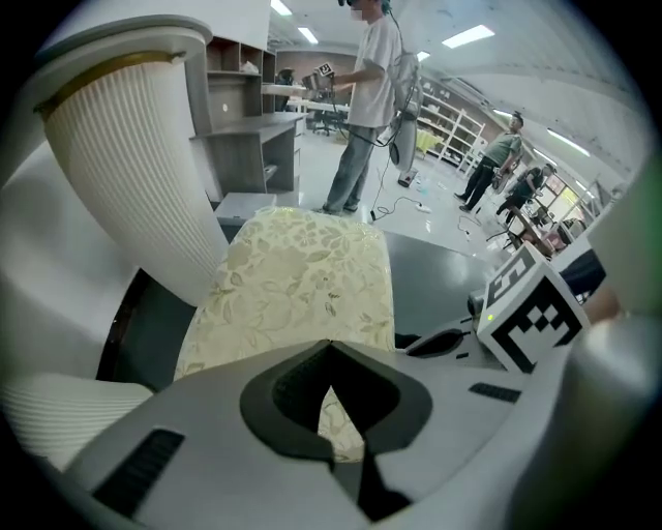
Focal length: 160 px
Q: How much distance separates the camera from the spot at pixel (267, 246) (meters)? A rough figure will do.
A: 0.21 m
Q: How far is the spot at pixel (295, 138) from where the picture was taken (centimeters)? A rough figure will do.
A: 115 cm
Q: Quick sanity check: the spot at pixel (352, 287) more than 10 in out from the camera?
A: no
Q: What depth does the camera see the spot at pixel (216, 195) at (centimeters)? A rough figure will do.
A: 94 cm
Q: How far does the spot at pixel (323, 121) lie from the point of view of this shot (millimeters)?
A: 3302 mm
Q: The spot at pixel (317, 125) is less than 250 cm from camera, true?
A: no
